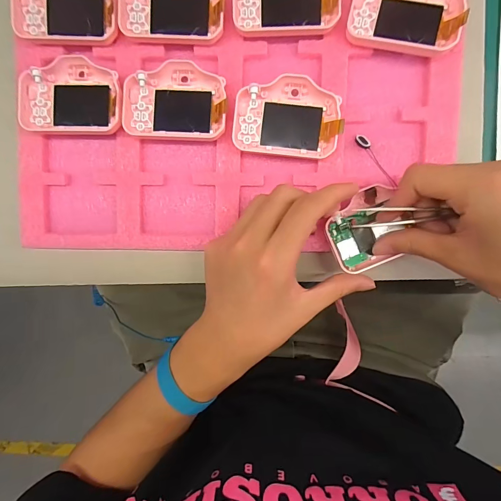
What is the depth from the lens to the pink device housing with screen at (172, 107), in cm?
27.7
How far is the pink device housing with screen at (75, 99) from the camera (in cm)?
27.8
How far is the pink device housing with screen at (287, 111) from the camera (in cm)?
27.2
